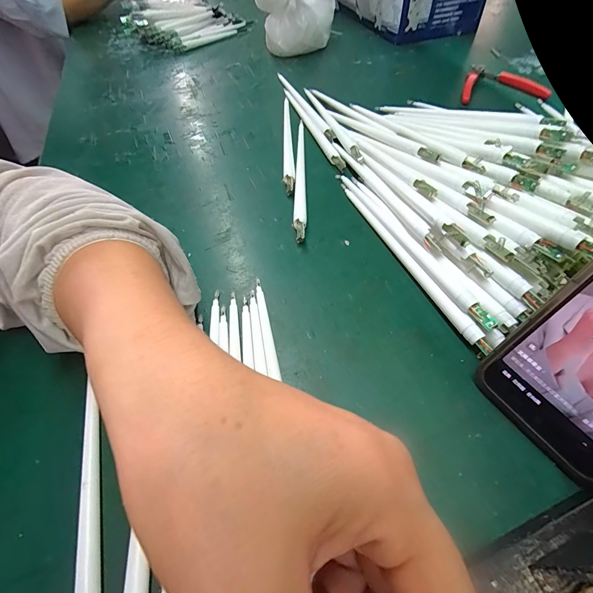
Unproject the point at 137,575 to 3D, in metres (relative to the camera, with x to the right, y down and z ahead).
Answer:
(-0.072, 0.127, 0.147)

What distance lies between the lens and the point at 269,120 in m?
0.404

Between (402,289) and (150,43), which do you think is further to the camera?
(150,43)

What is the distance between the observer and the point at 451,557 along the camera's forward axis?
0.085 metres

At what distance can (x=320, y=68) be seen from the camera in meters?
0.520

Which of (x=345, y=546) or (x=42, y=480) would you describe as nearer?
(x=345, y=546)

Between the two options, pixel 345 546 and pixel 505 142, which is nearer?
pixel 345 546

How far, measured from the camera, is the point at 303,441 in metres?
0.088

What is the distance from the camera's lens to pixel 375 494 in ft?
0.275

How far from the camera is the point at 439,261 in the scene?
241mm

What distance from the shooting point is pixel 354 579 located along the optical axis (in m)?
0.114

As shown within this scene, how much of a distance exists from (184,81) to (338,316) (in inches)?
18.46

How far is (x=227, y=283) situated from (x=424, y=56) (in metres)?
0.549

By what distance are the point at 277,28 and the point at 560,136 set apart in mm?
450

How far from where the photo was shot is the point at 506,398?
186mm

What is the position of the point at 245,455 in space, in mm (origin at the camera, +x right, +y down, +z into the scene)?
(-13, 40, 82)

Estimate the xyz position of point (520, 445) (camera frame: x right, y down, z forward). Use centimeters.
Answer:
(12.6, 8.4, 18.2)

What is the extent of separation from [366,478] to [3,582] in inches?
7.42

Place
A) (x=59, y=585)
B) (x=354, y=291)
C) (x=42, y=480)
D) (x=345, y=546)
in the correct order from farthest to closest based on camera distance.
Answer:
1. (x=354, y=291)
2. (x=42, y=480)
3. (x=59, y=585)
4. (x=345, y=546)

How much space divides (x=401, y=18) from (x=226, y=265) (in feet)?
1.799

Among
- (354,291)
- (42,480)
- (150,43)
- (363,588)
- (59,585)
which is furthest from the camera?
(150,43)

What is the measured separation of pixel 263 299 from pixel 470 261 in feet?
0.494

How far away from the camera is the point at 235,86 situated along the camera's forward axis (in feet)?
1.565
